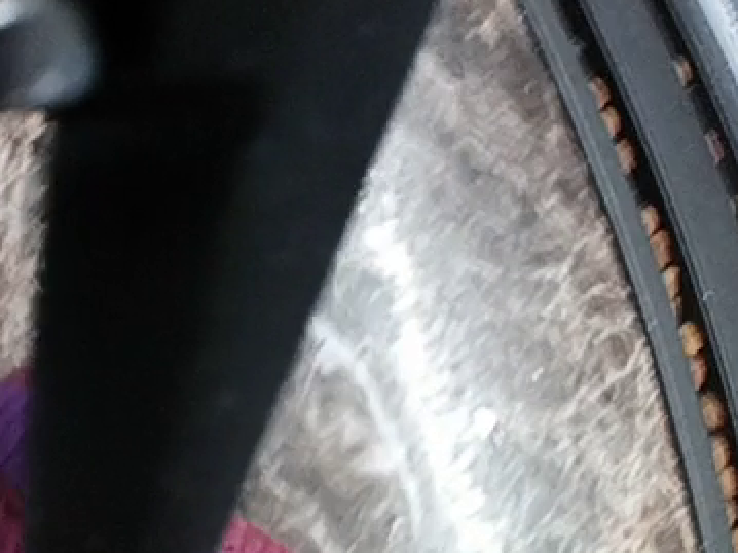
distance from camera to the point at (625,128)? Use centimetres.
The camera is 15 cm from the point at (625,128).
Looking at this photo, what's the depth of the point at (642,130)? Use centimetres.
Depth: 15 cm.
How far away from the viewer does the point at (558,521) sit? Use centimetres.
Roughly 13 cm.
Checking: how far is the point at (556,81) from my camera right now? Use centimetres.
About 15 cm from the camera.
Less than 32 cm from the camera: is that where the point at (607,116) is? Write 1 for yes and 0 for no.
1
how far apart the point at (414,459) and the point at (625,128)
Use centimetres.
I'd say 9 cm.
